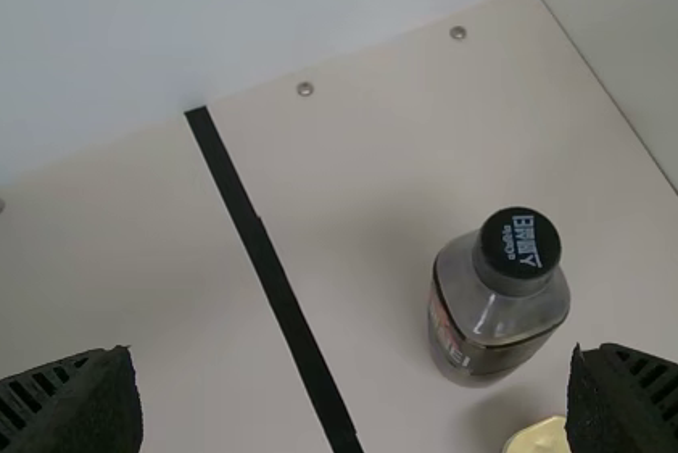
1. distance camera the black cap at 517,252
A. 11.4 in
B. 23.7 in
A
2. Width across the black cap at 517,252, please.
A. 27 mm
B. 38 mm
B
